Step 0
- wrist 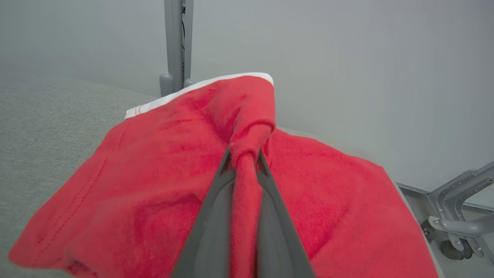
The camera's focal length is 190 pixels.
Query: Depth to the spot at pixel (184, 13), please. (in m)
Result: 0.408
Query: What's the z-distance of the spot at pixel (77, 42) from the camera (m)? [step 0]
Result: 0.468
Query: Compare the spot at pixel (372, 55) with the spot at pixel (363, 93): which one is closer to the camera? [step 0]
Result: spot at pixel (372, 55)
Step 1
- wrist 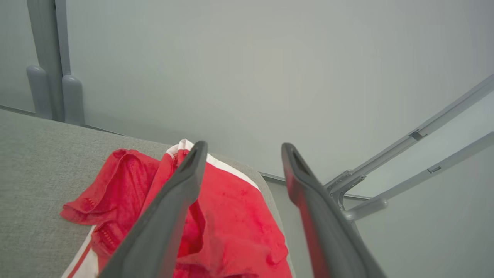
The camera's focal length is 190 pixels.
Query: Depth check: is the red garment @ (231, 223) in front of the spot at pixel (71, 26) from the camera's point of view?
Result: yes
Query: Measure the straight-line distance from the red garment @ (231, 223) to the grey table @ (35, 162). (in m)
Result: 0.220
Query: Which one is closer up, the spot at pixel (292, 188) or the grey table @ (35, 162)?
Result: spot at pixel (292, 188)
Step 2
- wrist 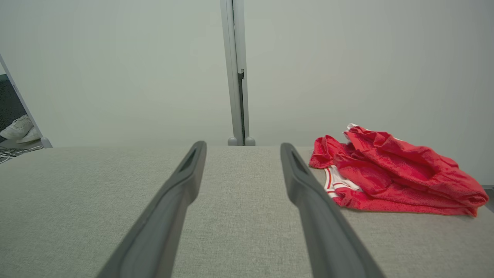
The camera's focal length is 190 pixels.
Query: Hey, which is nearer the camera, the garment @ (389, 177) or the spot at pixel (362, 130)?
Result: garment @ (389, 177)
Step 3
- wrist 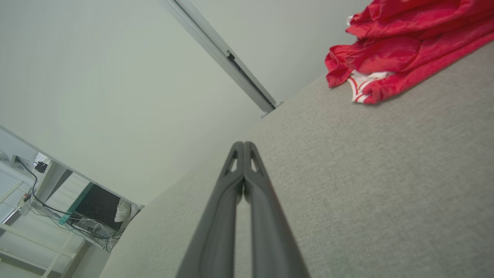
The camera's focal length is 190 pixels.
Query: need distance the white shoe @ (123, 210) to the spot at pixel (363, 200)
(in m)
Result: 2.326
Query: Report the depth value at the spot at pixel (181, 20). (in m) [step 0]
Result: 0.419
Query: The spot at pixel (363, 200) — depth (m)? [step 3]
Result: 0.167
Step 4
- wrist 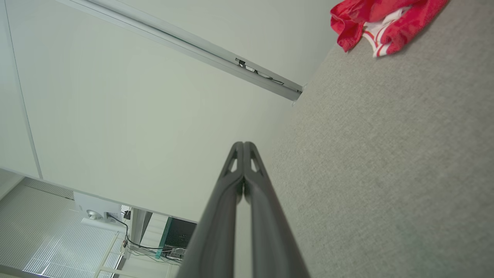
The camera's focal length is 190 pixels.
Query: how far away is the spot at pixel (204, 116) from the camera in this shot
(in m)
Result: 0.743
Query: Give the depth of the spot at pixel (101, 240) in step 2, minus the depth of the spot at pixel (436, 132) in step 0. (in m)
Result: -0.328
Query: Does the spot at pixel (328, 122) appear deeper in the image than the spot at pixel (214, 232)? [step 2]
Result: yes
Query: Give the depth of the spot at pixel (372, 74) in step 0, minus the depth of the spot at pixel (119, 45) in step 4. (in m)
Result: -0.136
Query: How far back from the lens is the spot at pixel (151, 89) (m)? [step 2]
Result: 0.693
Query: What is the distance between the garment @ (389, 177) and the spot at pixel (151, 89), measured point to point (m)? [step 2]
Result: 0.739
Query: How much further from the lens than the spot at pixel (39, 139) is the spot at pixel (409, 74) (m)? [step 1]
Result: 0.310
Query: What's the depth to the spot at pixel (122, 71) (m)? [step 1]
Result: 0.415
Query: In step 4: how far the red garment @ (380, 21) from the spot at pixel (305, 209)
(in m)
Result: 0.244
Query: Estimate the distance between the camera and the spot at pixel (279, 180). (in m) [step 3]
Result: 0.252
